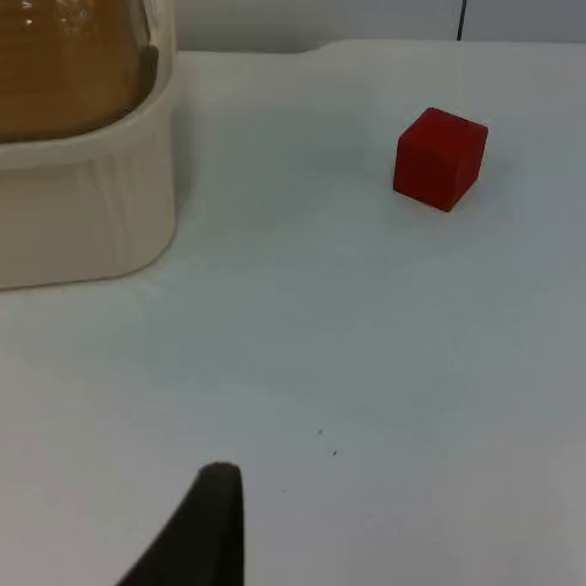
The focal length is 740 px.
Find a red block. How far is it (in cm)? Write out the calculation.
Location: (442, 147)
Edges: (423, 202), (453, 116)
Size in pixels = √((453 − 423)² + (202 − 116)²) = 91 px
True size ≈ 6.7 cm
Depth = focal length × true size ÷ size in pixels = 740 × 6.7 ÷ 91 = 54.5 cm
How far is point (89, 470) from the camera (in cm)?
44.3
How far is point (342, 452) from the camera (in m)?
0.444
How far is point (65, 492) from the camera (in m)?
0.435
